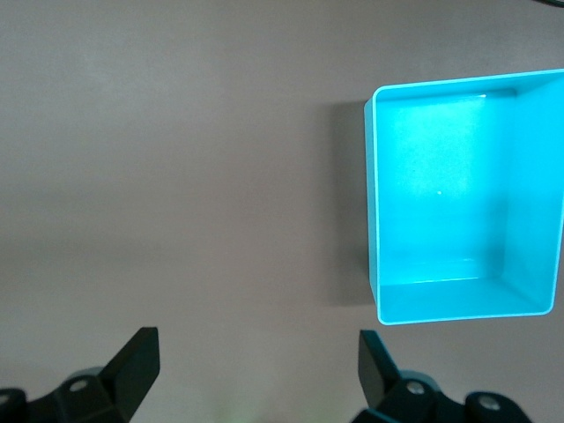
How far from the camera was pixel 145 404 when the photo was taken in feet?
2.143

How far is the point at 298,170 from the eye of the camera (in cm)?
53.0

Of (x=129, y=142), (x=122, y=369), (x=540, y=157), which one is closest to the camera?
(x=122, y=369)

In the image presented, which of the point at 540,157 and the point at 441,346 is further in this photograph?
the point at 441,346

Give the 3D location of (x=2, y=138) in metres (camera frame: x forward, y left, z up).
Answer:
(0.530, 0.442, 0.116)

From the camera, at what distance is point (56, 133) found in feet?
1.723

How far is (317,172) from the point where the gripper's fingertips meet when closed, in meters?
0.391

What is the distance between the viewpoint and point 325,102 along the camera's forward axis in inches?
19.82

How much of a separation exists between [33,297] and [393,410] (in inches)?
27.56

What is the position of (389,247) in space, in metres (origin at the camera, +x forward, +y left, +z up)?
(0.558, -0.172, -0.056)

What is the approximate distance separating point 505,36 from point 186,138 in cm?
48.2

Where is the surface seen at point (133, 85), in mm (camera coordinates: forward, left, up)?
(504, 224, 189)

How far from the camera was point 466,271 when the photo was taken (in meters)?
0.565

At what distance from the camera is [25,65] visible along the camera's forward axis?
50.1 cm

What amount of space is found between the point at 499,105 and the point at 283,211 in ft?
1.175

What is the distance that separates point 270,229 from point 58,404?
460 millimetres

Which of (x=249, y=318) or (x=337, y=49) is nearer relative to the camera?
(x=337, y=49)

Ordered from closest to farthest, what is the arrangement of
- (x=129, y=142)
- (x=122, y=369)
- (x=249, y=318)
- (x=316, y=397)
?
(x=122, y=369)
(x=129, y=142)
(x=249, y=318)
(x=316, y=397)

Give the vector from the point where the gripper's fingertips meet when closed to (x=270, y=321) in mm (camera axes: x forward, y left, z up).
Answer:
(434, 12, -130)

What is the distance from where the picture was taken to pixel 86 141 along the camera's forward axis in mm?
527

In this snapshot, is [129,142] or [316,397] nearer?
[129,142]

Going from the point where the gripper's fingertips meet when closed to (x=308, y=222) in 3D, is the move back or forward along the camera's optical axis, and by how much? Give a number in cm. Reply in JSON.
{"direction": "forward", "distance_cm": 38.7}

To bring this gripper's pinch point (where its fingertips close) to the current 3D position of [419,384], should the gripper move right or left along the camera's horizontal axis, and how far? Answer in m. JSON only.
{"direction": "right", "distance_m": 0.052}

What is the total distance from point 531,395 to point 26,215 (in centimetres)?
94.3

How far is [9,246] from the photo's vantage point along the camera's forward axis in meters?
0.575

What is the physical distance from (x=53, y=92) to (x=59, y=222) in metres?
0.207

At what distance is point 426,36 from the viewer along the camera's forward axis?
47.7 cm
